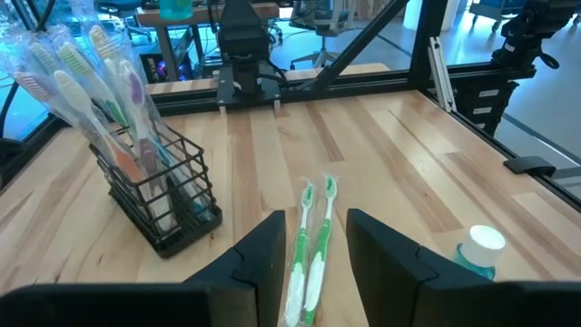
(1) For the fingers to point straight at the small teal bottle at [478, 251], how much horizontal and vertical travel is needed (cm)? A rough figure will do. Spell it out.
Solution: twelve centimetres to the right; seven centimetres down
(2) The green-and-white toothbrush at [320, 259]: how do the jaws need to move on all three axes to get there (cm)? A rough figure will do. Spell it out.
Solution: two centimetres to the right; thirteen centimetres down; fourteen centimetres forward
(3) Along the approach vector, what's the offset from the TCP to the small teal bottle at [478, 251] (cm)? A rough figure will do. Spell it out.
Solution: seven centimetres
